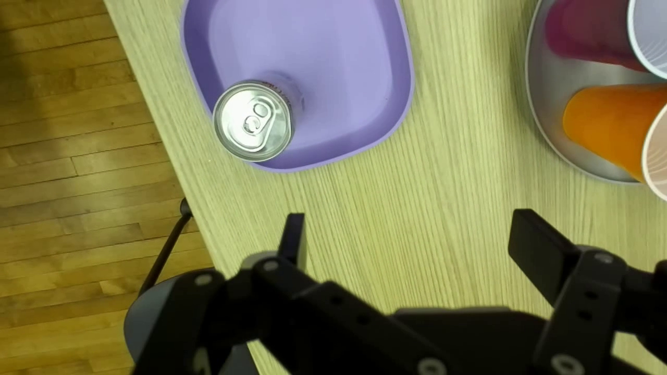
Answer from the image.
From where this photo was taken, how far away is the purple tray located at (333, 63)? roughly 352 millimeters
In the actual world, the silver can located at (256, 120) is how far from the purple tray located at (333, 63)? roughly 125 millimeters
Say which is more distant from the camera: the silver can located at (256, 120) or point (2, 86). point (2, 86)
